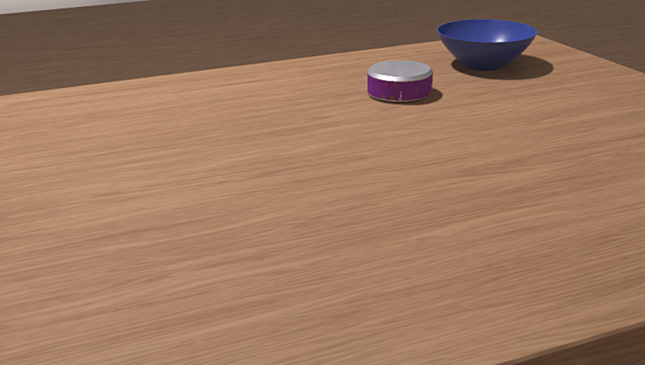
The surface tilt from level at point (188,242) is 0 deg.
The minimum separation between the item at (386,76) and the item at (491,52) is 7 cm.
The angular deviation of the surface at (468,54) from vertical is 38 deg.
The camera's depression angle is 25 deg.
